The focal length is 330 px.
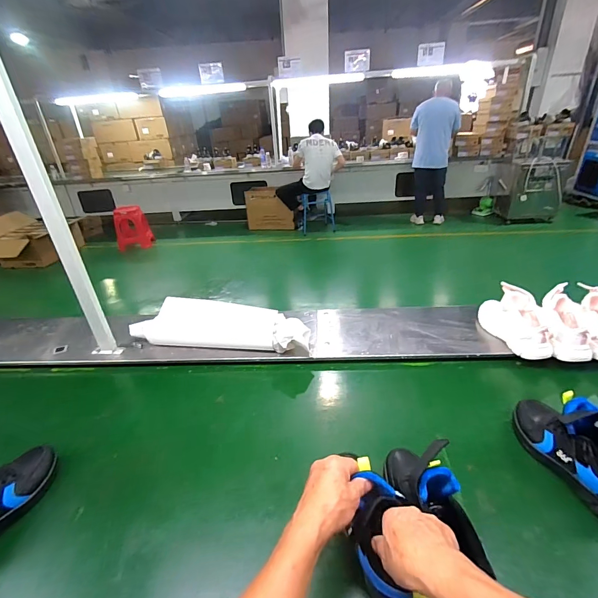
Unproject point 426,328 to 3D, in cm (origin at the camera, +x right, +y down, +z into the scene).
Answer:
(37.5, 8.5, 96.7)

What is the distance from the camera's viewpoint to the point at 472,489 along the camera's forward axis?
23.19 inches

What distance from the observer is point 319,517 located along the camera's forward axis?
0.381 m

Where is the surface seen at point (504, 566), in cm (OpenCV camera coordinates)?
(31.4, 40.7, 50.1)

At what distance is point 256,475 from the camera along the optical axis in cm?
62.2

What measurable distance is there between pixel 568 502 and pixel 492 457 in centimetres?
12.1

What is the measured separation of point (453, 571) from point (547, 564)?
1.058 feet

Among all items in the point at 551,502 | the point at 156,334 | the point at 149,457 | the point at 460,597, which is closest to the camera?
the point at 460,597

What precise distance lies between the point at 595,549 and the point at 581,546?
0.018 meters

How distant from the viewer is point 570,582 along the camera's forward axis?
468mm

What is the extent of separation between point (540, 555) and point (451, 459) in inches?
6.76

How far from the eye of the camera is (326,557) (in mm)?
506

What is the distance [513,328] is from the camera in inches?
34.14

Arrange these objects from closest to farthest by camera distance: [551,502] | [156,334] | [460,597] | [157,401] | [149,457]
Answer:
1. [460,597]
2. [551,502]
3. [149,457]
4. [157,401]
5. [156,334]

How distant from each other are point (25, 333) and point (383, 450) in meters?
1.090

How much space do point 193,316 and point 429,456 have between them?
0.773 metres

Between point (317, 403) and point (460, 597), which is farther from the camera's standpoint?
point (317, 403)

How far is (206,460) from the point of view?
66.5 cm

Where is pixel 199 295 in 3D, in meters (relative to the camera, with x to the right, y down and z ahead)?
(-0.858, -0.034, 2.849)

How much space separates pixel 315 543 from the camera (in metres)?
0.358

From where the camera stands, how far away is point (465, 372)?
0.840 meters

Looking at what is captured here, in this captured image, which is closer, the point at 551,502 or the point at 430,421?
the point at 551,502
